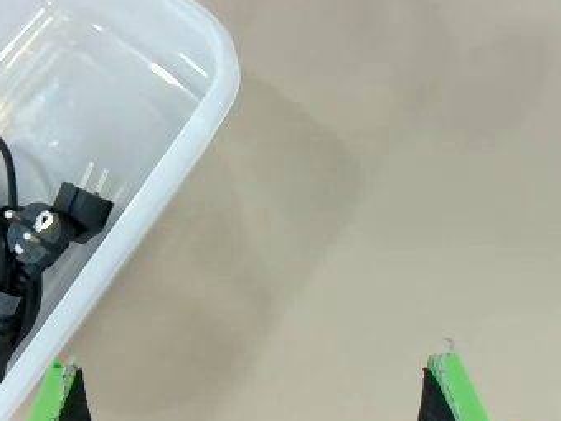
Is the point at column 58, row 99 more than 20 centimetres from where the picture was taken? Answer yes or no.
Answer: yes
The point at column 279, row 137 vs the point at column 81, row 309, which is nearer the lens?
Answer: the point at column 81, row 309
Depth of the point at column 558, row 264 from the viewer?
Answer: 39.7 centimetres
